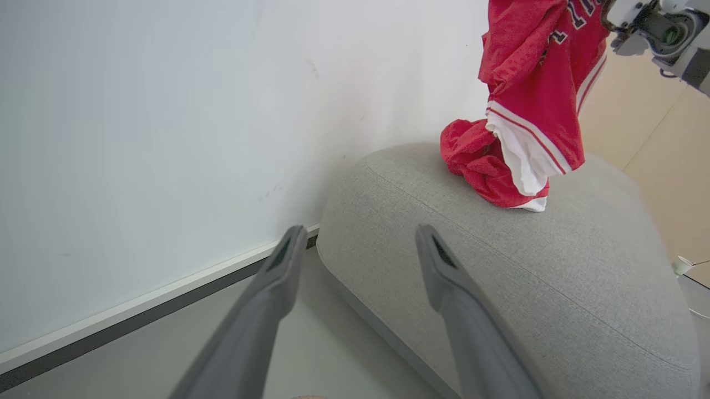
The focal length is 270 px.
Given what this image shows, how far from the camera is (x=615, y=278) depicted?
320mm

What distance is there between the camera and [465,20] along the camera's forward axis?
2.152 ft

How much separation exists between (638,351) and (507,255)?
15.9 centimetres

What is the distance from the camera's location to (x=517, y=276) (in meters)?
0.325

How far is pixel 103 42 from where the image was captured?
0.258m

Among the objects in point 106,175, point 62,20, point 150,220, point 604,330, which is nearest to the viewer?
point 62,20

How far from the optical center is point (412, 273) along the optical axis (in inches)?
15.55

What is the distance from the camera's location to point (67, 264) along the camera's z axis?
33.6cm

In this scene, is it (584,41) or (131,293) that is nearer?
(584,41)

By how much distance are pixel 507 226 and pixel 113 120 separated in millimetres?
495

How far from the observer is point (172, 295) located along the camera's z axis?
0.465 metres

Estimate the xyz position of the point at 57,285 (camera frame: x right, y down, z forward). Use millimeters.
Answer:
(-390, 99, 339)

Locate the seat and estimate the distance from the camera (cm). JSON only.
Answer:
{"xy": [527, 265], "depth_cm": 32.7}

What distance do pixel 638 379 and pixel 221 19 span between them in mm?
615

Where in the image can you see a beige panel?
(655, 138)

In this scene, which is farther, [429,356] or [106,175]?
[429,356]

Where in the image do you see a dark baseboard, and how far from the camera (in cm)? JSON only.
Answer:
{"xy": [139, 319], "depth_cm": 44.1}

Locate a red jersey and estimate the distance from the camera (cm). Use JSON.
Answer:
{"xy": [537, 72], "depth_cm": 32.2}

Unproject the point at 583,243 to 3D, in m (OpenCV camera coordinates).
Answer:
(0.307, 0.043, 0.355)

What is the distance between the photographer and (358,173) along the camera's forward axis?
0.468 m

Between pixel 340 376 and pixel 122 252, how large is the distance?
395 mm
